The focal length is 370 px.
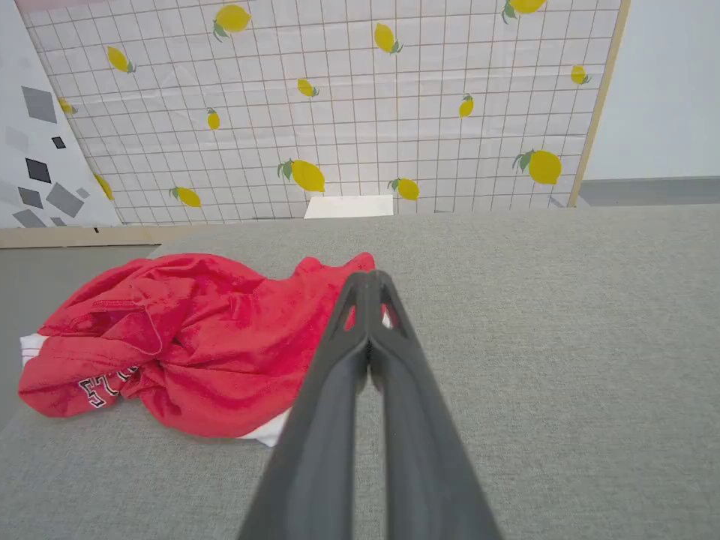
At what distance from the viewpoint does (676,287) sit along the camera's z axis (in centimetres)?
31.7

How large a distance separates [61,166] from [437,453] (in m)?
1.25

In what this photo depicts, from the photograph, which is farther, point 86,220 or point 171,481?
point 86,220

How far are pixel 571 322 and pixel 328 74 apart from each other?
0.73m

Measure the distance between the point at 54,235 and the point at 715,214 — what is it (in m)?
1.54

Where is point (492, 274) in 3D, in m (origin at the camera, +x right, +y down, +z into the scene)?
(0.124, 0.003, 0.351)

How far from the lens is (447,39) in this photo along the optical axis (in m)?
0.75

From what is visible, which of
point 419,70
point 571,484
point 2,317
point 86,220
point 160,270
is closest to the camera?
point 571,484

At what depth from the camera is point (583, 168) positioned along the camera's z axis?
2.955 ft

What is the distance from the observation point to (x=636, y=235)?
0.39 metres

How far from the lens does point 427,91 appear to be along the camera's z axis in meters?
0.81

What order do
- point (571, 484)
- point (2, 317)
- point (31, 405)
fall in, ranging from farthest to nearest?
point (2, 317) → point (31, 405) → point (571, 484)

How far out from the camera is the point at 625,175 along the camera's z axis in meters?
1.09

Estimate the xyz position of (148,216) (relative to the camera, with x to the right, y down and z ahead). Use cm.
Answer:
(-62.1, -15.7, 105.3)

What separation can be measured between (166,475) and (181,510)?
26mm

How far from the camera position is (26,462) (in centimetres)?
24.5

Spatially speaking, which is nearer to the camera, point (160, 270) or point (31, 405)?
point (31, 405)

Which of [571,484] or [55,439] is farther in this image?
[55,439]

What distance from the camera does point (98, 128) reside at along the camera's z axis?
886 millimetres

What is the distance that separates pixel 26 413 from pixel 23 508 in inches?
3.26

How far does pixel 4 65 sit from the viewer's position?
2.580 ft

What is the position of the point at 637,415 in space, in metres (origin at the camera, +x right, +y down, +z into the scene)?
(0.174, 0.092, 0.233)

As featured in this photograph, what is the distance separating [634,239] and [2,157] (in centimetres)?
140.4
